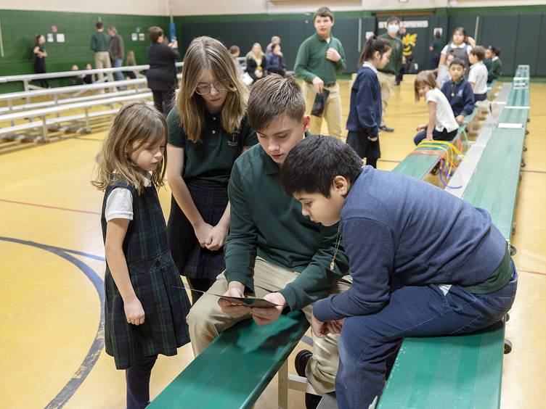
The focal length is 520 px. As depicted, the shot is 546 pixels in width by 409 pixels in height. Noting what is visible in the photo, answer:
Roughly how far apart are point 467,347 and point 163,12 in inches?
833

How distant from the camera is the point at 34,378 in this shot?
260cm

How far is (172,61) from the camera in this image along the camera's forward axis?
884 cm

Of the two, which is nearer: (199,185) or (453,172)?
(199,185)

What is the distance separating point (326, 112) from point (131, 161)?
4780 millimetres

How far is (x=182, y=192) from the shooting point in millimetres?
2467

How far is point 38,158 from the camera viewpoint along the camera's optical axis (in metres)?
7.70

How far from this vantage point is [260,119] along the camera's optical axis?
1.92m

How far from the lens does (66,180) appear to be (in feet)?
21.2

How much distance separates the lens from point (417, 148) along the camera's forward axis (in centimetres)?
535

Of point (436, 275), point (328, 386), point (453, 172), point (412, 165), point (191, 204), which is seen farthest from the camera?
point (453, 172)

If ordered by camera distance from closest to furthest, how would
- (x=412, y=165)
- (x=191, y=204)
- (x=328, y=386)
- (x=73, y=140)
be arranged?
1. (x=328, y=386)
2. (x=191, y=204)
3. (x=412, y=165)
4. (x=73, y=140)

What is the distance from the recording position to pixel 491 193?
3521 millimetres

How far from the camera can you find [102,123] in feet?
35.5

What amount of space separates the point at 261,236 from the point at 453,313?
84 centimetres

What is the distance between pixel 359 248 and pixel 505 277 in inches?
19.9

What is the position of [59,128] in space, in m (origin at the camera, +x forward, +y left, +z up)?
(9.83, 3.99, 1.42)

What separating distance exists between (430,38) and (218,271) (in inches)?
665

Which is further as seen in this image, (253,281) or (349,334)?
(253,281)

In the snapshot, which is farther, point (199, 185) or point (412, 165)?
point (412, 165)

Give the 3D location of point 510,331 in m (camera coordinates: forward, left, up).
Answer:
(3.01, -1.37, -0.73)

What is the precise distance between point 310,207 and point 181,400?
2.36 ft

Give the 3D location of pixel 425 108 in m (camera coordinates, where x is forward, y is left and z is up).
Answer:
(11.94, -3.49, 2.19)
